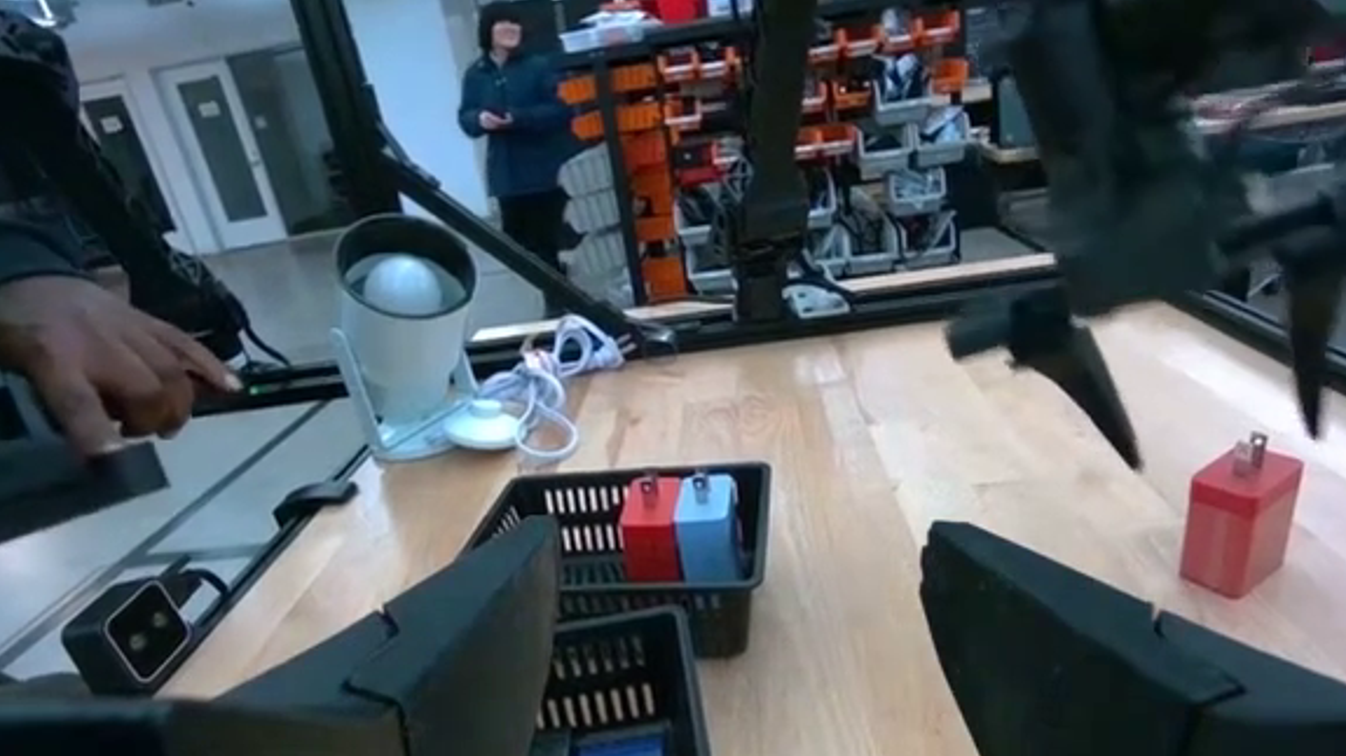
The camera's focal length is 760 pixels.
How far does the camera sit from the red block at [1246, 485]?
Answer: About 32.9 centimetres from the camera.
What's the real length of the red block at [1246, 485], longest dimension?
Answer: Roughly 7.4 centimetres at its longest.
how wide would u say the red block at [1246, 485] is
Answer: roughly 4.5 centimetres
Depth estimate for the blue block at [710, 551], please.
Answer: Maybe 37.2 centimetres.
